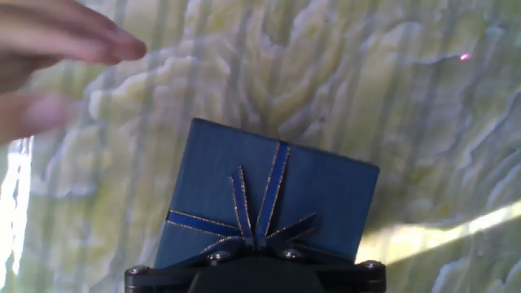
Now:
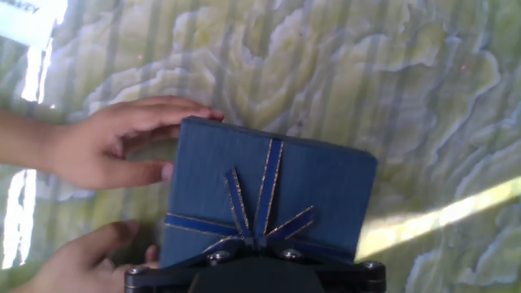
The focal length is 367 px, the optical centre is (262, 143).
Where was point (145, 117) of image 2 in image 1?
moved
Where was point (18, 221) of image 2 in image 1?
[11, 219]
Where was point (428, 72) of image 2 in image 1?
[465, 65]
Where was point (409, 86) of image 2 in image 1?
[443, 81]
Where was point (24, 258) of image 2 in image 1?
[17, 257]
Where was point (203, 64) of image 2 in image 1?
[217, 52]
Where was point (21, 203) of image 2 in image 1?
[15, 200]
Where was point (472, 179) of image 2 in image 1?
[507, 184]
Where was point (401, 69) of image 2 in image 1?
[436, 62]
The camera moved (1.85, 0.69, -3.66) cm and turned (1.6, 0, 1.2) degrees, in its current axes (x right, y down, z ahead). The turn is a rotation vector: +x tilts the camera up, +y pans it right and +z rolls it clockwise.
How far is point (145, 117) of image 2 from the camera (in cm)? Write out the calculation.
Same point in image 1: it moved, so can't triangulate
Depth ~ 33.0 cm
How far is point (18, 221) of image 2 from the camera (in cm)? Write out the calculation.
Same point in image 1: (11, 219)
Lens distortion: small
Corrected for the turn = (11, 219) rotated by (-1.6, 0, -1.2) degrees = (11, 235)
Parallax in y = 235 - 221 = 14 px
Pixels from centre = 235 - 143 = 92 px
Depth = (focal length * move down - pixels from centre * move ahead) / parallax = (367 * 0.69 - 92 * (-3.66)) / 14 = (253.23 - (-336.72)) / 14 = 589.95 / 14 = 42.1 cm
